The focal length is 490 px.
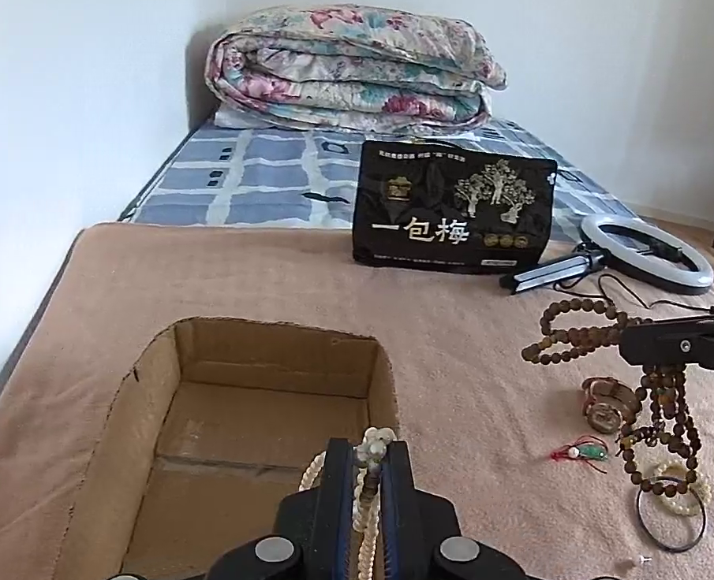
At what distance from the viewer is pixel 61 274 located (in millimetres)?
498

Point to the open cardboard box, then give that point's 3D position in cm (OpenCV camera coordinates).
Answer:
(275, 355), at (-6.2, 4.9, 36.5)

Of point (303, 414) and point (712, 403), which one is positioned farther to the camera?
point (712, 403)

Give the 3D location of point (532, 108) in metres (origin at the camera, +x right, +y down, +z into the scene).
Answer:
(0.643, -0.684, 1.640)

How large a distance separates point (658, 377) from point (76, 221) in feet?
2.018

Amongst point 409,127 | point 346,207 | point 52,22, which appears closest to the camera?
point 52,22

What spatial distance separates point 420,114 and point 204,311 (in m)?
0.894

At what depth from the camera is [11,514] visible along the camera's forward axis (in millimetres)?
244

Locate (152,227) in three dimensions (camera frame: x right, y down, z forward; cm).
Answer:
(-26.1, -8.4, 58.6)

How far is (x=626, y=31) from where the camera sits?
1479mm

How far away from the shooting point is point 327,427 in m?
0.352

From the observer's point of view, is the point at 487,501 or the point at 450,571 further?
the point at 487,501

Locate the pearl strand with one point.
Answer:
[366,544]

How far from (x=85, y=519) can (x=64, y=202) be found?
42.4cm

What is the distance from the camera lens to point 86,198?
567mm

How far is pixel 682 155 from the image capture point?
1.762 meters

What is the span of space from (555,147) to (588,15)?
0.554 meters

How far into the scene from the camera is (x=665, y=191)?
1.854 metres

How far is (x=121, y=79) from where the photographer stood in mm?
632
